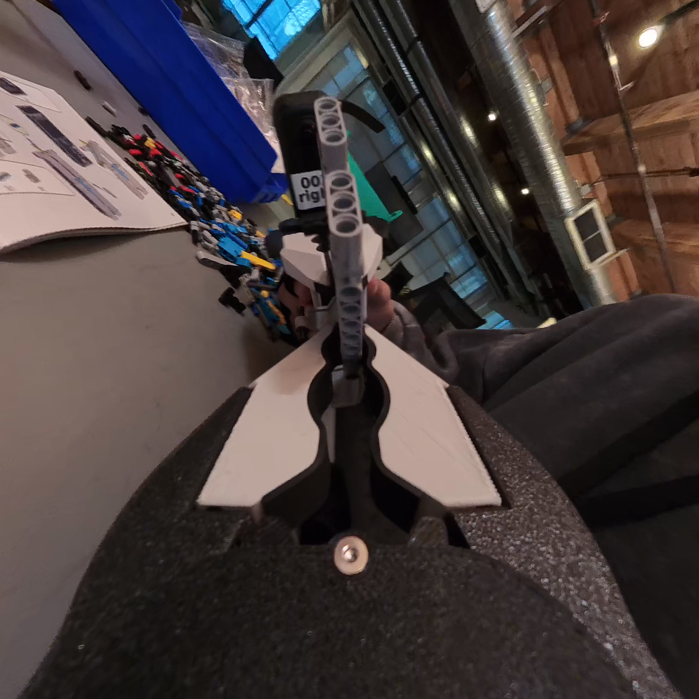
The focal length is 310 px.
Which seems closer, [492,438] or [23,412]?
[492,438]

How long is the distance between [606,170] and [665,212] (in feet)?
2.474

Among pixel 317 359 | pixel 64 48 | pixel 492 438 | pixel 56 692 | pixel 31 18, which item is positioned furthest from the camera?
pixel 64 48

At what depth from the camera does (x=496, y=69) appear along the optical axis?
2.867 m

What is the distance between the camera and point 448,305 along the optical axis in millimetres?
1474

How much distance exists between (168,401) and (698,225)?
4593mm

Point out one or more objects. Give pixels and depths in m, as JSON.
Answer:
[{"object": "instruction booklet", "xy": [62, 186], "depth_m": 0.188}, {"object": "grey table", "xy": [87, 345], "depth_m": 0.154}, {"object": "blue bin", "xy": [166, 83], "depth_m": 0.395}, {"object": "bare metal air duct", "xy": [532, 119], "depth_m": 2.963}]

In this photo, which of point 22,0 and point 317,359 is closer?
point 317,359

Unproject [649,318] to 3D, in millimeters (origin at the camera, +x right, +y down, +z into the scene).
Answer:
(306, -31, 309)

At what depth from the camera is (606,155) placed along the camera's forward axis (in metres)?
3.344

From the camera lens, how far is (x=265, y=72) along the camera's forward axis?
9.950 feet

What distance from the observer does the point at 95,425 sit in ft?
0.444

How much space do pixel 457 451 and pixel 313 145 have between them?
25.1 cm

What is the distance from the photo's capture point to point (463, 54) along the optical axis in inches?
156.38

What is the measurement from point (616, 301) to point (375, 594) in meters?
5.040

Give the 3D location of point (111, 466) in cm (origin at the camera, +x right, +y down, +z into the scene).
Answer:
(-9.9, 5.0, 13.0)

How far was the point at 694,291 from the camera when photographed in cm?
323.6

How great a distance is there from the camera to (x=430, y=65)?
13.673 feet
